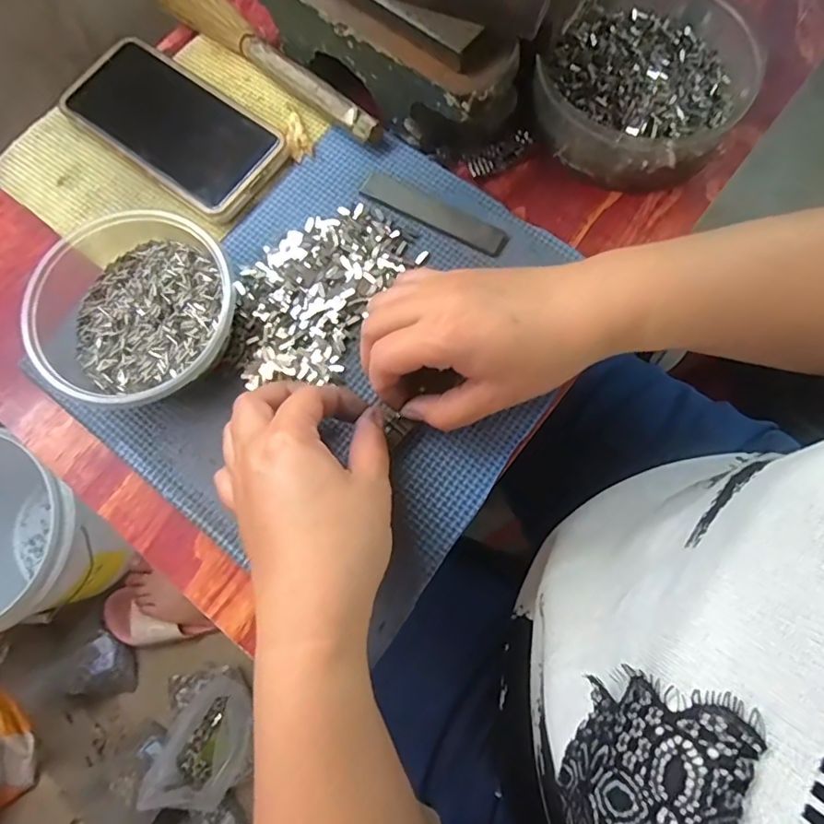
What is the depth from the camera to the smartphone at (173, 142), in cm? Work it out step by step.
Edge pixels: (89, 69), (262, 189)
Real size across the line of sight ~ 14.3 cm
Size in pixels = sqrt((262 - 89)**2 + (189 - 69)**2) = 211 px
Focal length ~ 540 px
Depth = focal length * real size / size in pixels = 540 * 14.3 / 211 = 36.6 cm
